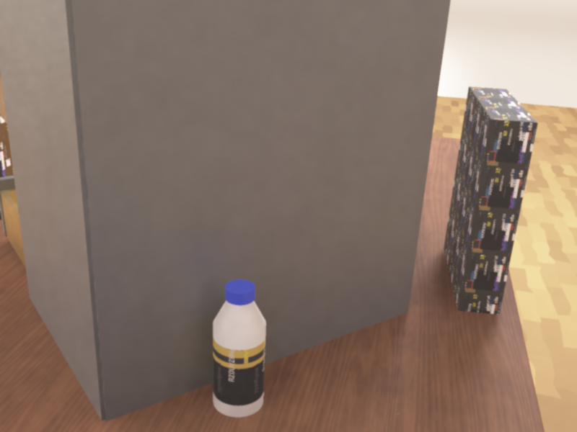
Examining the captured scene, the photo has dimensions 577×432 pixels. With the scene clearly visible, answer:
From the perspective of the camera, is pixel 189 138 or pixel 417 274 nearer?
pixel 189 138

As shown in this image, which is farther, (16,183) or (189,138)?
(16,183)

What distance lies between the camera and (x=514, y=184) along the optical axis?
82.8 centimetres

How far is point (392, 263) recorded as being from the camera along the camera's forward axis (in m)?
0.842

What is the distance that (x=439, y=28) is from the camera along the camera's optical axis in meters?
0.742

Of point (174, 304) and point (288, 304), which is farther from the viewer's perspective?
point (288, 304)

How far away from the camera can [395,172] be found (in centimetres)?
78.5

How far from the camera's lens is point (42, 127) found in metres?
0.646

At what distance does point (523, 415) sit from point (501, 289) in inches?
8.48

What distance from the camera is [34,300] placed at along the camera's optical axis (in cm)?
86.4

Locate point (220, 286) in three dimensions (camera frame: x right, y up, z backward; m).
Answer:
(-0.073, -0.076, -0.695)

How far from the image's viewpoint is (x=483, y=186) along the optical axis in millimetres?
833

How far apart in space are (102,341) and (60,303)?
12.6cm

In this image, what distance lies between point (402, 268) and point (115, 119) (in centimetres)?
44.7

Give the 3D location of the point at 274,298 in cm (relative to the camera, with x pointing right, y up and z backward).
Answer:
(-1.6, -9.5, -74.6)

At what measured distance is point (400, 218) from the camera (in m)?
0.820

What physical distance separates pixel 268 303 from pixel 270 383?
91 mm

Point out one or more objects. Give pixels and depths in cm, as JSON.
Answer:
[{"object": "box", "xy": [487, 196], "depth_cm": 83.8}, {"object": "bottle", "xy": [239, 352], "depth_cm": 65.5}]
